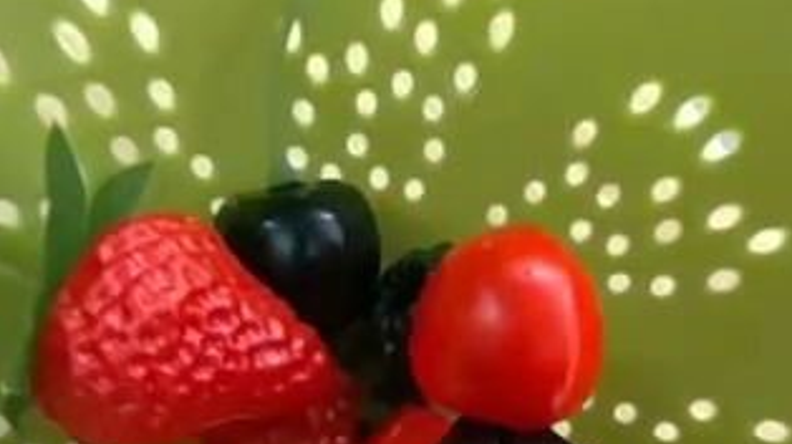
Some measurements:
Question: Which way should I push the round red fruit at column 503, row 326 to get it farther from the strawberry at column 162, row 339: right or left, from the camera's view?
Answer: right

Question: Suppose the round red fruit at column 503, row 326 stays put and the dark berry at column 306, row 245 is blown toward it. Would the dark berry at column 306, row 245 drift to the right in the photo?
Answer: yes

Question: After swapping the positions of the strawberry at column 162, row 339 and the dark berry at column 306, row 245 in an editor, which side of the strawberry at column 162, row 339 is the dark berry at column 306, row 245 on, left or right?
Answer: left

